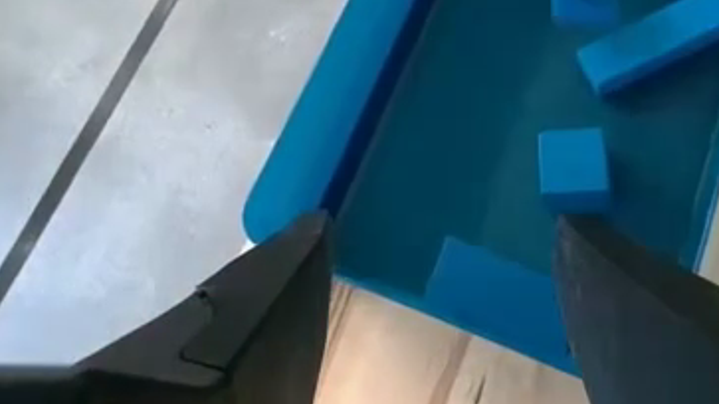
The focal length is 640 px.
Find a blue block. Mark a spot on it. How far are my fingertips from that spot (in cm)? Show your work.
Where the fingertips would meet: at (456, 244), depth ≈ 11.0 cm
Blue block: at (698, 20), depth ≈ 30.4 cm
Ahead = object depth − fingertip depth = 30.4 − 11.0 = 19.4 cm
Right of the fingertips ≈ 13.4 cm
Down from the fingertips ≈ -7.2 cm
Total distance = √(ahead² + right² + down²) = √(19.4² + 13.4² + (-7.2)²) = 24.7 cm
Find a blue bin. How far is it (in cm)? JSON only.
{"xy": [446, 78], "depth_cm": 36.0}
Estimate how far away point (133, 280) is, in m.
1.413
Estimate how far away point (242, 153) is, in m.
1.459
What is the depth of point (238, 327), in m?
0.066
